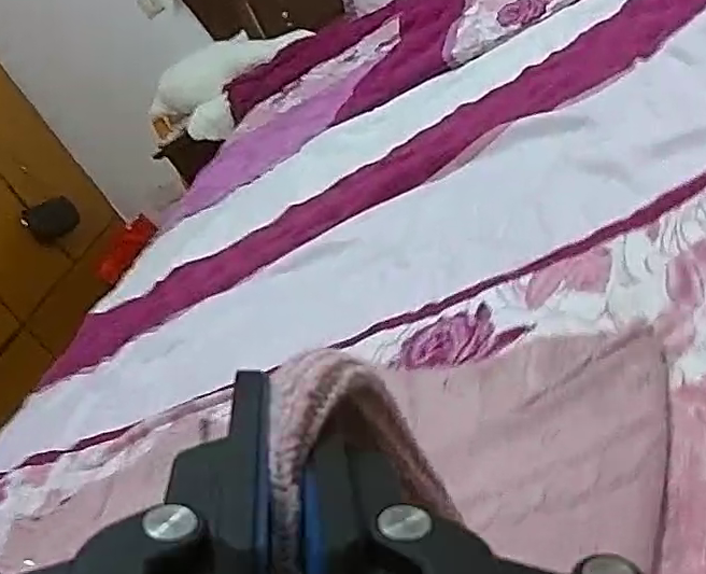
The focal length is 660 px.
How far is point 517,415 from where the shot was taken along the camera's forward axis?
315 mm

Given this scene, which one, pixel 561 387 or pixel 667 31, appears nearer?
pixel 561 387

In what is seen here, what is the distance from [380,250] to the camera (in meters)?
0.575

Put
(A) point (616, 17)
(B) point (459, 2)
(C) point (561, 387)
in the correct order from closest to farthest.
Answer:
(C) point (561, 387) → (A) point (616, 17) → (B) point (459, 2)

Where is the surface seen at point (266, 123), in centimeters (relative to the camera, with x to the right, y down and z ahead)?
(-20.3, -38.6, 151.5)

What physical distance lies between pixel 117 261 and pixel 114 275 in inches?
2.45

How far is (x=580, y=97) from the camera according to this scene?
21.24 inches

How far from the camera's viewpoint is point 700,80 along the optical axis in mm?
418

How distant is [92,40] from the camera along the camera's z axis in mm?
2326

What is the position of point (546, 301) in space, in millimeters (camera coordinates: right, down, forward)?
(116, 10, 384)

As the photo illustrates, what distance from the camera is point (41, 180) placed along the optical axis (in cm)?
244.0

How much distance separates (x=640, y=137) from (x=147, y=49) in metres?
2.267

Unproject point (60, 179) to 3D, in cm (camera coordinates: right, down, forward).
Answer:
(-122.0, -43.9, 253.9)

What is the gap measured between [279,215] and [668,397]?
0.667 meters

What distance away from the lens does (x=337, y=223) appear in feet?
2.276

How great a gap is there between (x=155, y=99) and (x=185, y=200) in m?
0.980

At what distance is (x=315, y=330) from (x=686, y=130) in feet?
1.049

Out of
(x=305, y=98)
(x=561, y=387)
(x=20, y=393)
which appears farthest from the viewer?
(x=20, y=393)

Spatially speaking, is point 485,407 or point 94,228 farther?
point 94,228

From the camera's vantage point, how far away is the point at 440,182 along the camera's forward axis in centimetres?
59.7

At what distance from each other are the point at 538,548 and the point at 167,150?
208.7 cm

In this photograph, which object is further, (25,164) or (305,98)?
(25,164)

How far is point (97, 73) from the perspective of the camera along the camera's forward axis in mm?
2409
